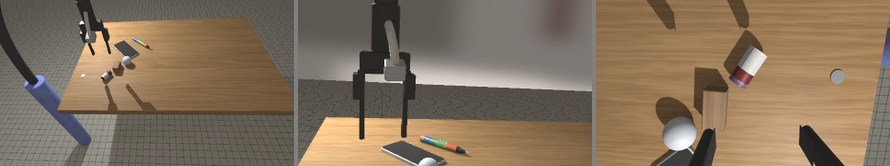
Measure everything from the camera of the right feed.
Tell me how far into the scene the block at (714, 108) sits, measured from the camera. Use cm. ~20.4 centimetres
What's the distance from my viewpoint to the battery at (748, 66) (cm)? ~19.9 centimetres
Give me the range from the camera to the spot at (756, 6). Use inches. ~8.3 inches
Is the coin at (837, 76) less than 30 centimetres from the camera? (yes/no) Yes
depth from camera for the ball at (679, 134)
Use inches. ~7.9 inches
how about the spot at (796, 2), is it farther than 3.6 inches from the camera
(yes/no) Yes
